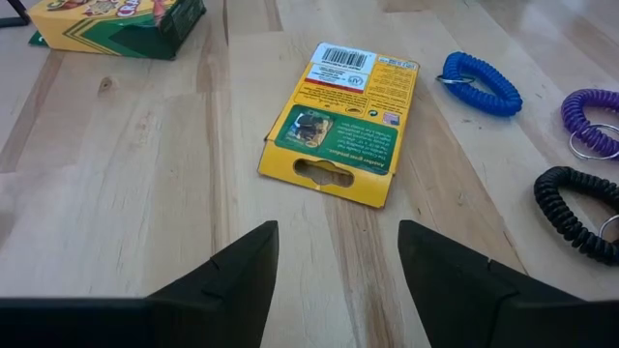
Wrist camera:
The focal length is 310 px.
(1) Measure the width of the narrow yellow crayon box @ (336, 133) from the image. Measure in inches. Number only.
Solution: 2.7
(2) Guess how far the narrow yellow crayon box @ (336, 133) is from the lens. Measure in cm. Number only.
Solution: 17.2
